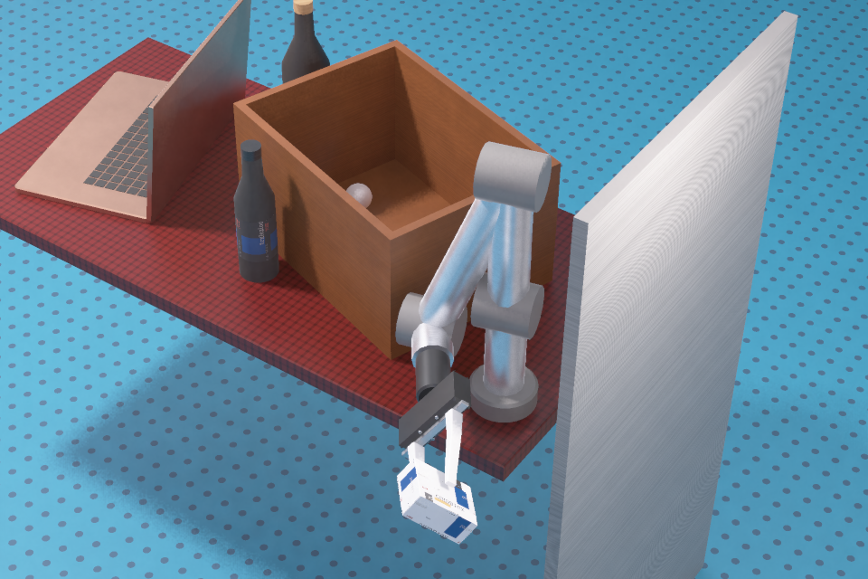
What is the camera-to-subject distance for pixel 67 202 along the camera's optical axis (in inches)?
108.13

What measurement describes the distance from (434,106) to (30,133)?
707 mm

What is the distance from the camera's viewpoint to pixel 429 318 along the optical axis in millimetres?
2351

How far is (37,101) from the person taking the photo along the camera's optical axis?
13.483ft

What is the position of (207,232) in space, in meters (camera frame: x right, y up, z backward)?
(-0.352, 0.089, -2.704)

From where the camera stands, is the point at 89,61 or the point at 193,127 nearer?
the point at 193,127

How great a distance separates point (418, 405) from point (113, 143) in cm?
85.9

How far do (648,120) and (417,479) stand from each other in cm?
211.7

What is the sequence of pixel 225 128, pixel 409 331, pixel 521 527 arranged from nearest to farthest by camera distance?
pixel 409 331 < pixel 225 128 < pixel 521 527

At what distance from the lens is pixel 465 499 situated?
7.109 ft

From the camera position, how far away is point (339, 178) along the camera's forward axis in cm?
279.5

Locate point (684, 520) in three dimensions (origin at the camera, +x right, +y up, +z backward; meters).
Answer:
(0.406, -0.375, -2.823)

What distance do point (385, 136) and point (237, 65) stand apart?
282 millimetres

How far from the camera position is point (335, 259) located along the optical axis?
2506 mm

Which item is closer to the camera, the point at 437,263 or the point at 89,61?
the point at 437,263

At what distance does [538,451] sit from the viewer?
3.26m

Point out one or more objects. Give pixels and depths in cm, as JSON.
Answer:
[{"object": "bottle", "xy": [255, 218], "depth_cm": 253.4}, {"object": "box", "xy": [436, 501], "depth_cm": 211.7}]

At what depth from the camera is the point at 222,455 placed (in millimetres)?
3239
